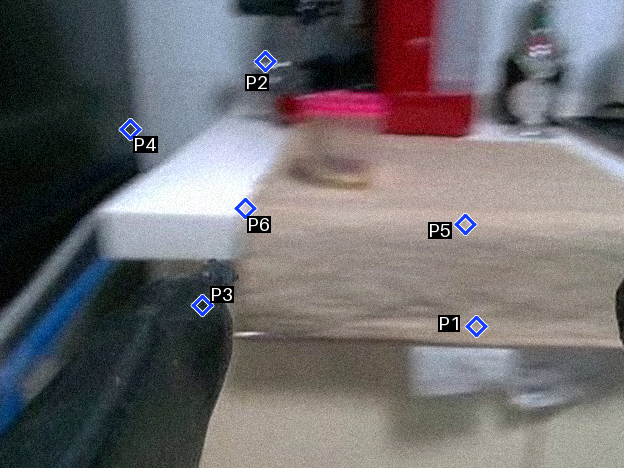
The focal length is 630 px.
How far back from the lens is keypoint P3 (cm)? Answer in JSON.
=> {"value_cm": 8.9}
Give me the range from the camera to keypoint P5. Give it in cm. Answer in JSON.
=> {"value_cm": 41.4}
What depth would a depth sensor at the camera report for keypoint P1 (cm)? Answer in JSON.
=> {"value_cm": 42.8}
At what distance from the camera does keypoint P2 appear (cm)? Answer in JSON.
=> {"value_cm": 76.5}
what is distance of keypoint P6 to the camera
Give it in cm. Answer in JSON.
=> {"value_cm": 42.3}
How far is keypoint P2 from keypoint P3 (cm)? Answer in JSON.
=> {"value_cm": 71.2}
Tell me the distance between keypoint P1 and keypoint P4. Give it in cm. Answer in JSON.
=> {"value_cm": 61.0}
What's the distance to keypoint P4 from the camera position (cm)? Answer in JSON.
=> {"value_cm": 87.5}
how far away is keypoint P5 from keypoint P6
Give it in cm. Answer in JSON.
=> {"value_cm": 14.8}
